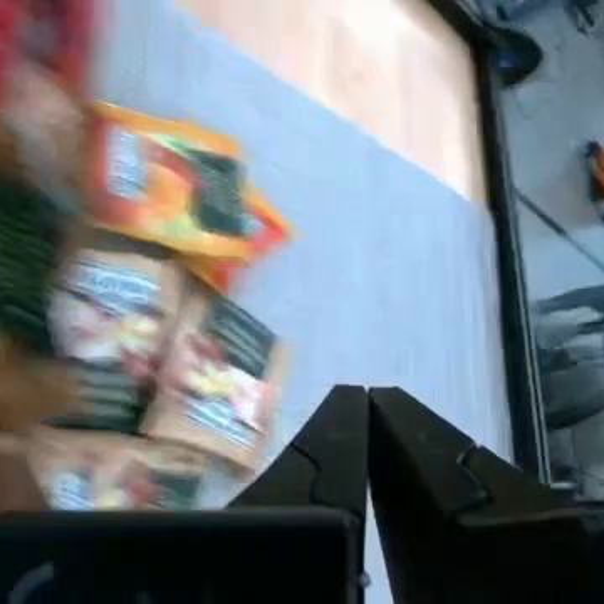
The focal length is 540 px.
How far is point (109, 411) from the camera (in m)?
0.197
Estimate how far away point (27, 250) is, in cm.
18.3
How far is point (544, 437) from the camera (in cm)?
41.6
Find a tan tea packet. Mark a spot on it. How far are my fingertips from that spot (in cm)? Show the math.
Where the fingertips would meet: pixel (363, 396), depth ≈ 10.9 cm
Tan tea packet: pixel (116, 296), depth ≈ 21.0 cm
Forward = object depth - fingertip depth = 21.0 - 10.9 = 10.1 cm
Right of the fingertips ≈ -8.6 cm
Down from the fingertips ≈ -2.2 cm
Total distance = √(forward² + right² + down²) = √(10.1² + (-8.6)² + (-2.2)²) = 13.4 cm
